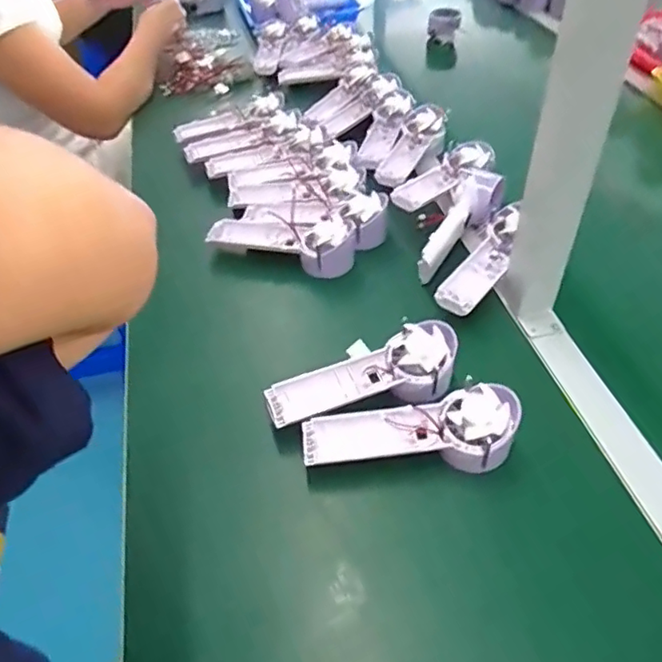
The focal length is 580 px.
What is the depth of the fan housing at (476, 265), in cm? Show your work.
Opposite edges: (519, 205), (440, 307)
True span ~ 14.0 cm
Span in pixels = sqrt((519 - 440)**2 + (307 - 205)**2) = 129 px
Depth = focal length * true span / span in pixels = 580 * 14.0 / 129 = 62.9 cm
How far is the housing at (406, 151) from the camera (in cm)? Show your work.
Opposite edges: (439, 106), (390, 189)
True span ~ 13.4 cm
Span in pixels = sqrt((439 - 390)**2 + (189 - 106)**2) = 96 px
Depth = focal length * true span / span in pixels = 580 * 13.4 / 96 = 81.0 cm
